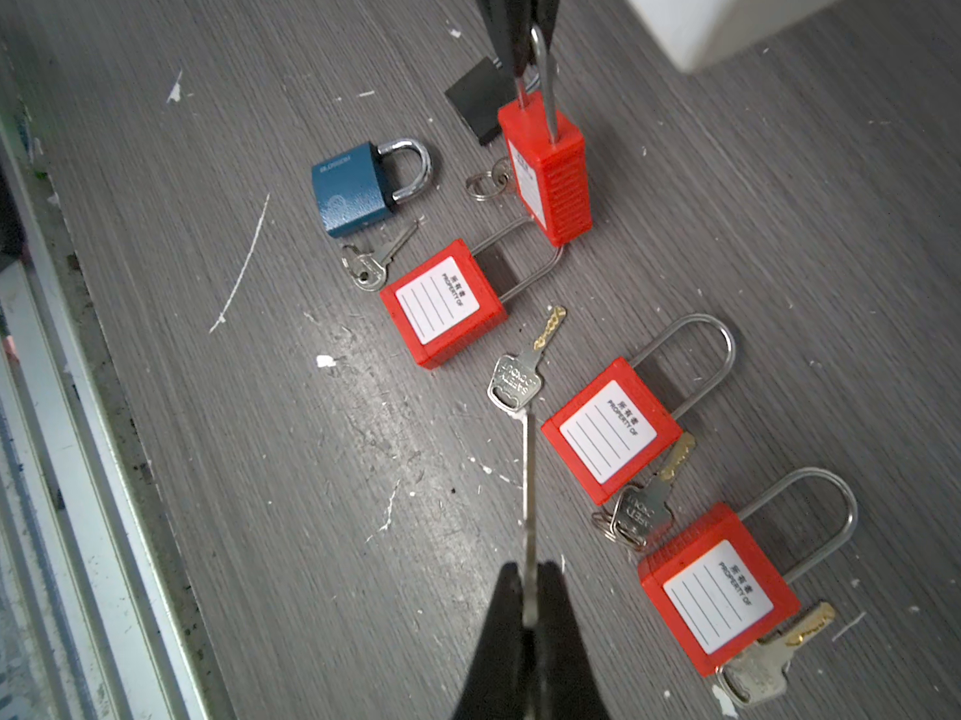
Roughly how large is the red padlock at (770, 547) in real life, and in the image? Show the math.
Physical size ≈ 9.0 cm
Edge pixels: (666, 624), (850, 489)
Size in the image = √((850 - 666)² + (624 - 489)²) = 228 px
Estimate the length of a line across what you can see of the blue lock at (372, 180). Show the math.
Physical size ≈ 3.7 cm
Edge pixels: (357, 147), (388, 215)
Size in the image = √((388 - 357)² + (215 - 147)²) = 75 px
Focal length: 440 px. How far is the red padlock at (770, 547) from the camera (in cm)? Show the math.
Distance from the camera = focal length · physical size / size in the image = 440 · 9.0 / 228 = 17.4 cm
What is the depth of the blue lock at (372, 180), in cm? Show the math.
Distance from the camera = focal length · physical size / size in the image = 440 · 3.7 / 75 = 21.7 cm
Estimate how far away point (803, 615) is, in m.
0.175
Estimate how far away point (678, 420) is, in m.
0.193
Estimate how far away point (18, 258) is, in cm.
27.1
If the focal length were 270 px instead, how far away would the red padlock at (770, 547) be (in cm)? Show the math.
Distance from the camera = focal length · physical size / size in the image = 270 · 9.0 / 228 = 10.7 cm
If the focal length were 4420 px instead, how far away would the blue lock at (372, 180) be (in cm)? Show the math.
Distance from the camera = focal length · physical size / size in the image = 4420 · 3.7 / 75 = 218.1 cm
